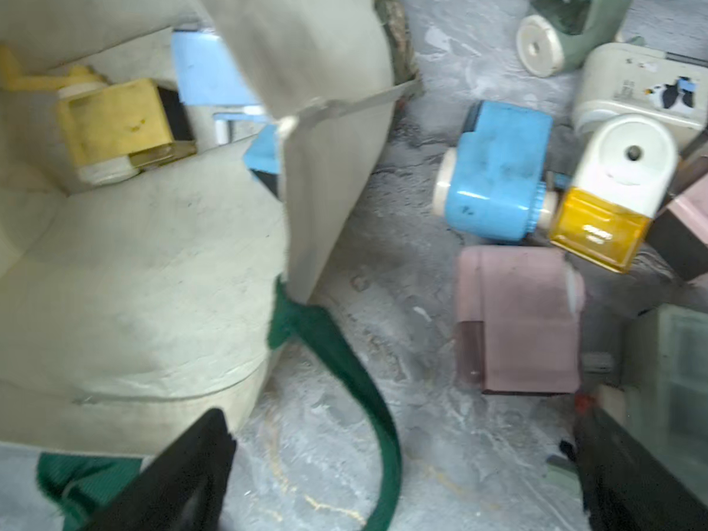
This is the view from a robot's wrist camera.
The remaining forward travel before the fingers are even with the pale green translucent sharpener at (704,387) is 0.08 metres.
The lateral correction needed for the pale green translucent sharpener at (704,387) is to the right.
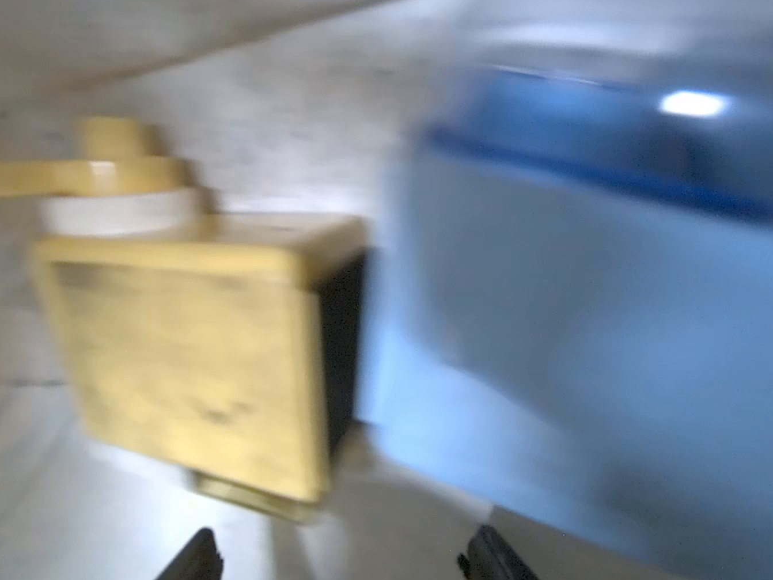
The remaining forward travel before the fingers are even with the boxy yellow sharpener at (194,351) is 0.01 metres.
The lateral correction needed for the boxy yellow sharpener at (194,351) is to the left.
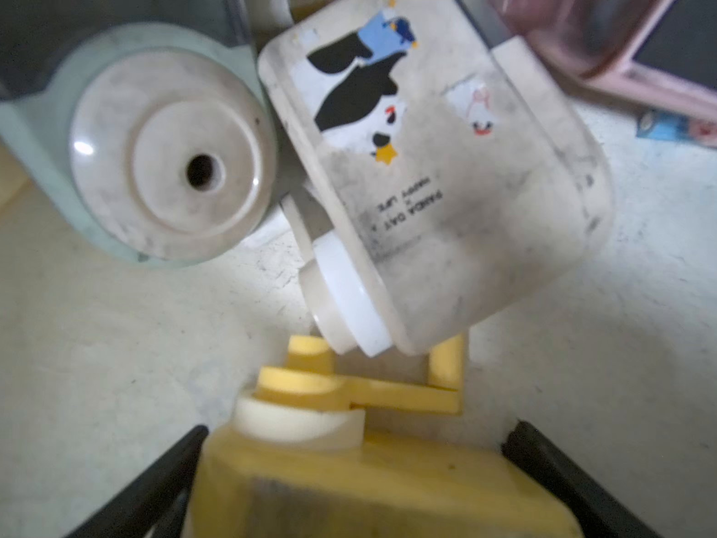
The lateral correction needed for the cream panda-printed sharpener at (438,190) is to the right.
